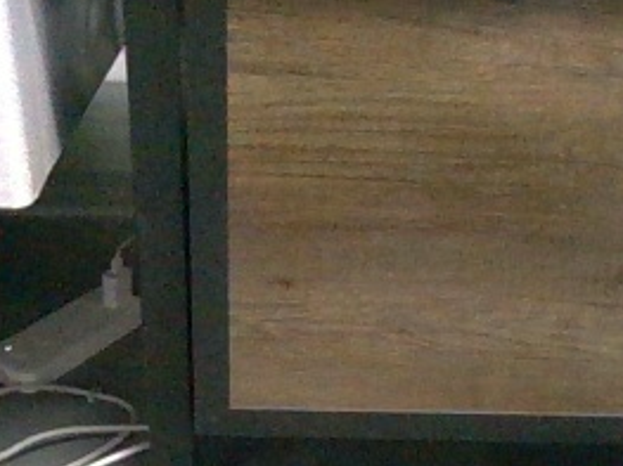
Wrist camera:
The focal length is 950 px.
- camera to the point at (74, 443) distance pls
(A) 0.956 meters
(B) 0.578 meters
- (A) 0.956 meters
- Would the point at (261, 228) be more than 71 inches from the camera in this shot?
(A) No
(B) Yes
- (A) No
